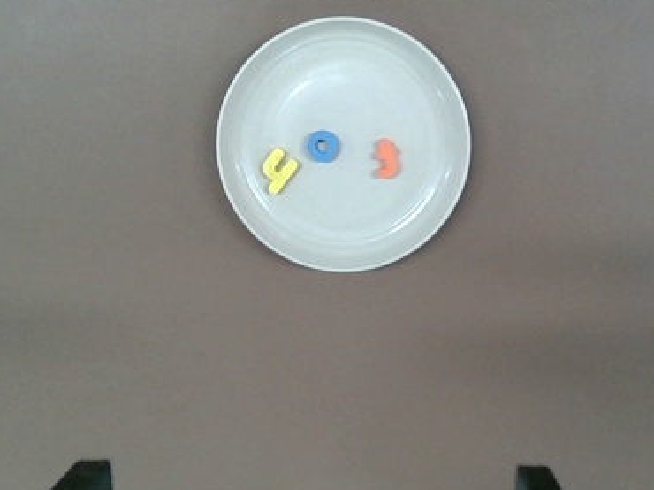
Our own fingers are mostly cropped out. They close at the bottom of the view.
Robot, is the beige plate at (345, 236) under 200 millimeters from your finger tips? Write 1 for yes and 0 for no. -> 0
